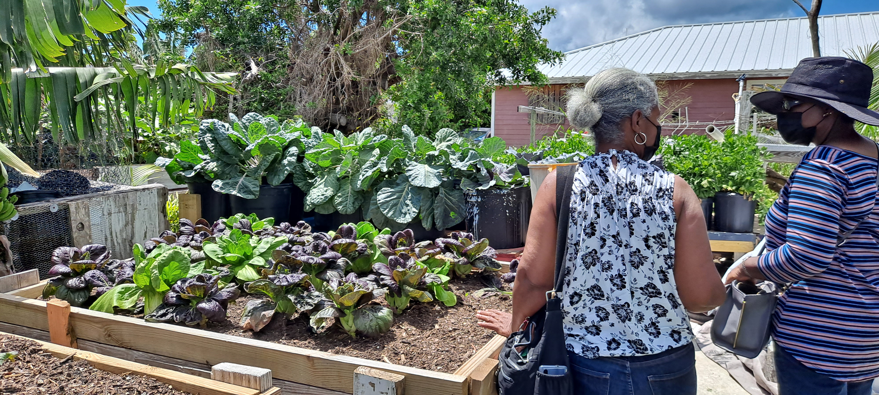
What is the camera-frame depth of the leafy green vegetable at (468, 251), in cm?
286.7
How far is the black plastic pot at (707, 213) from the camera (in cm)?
399.0
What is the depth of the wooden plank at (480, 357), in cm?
188.2
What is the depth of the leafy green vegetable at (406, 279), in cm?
231.4
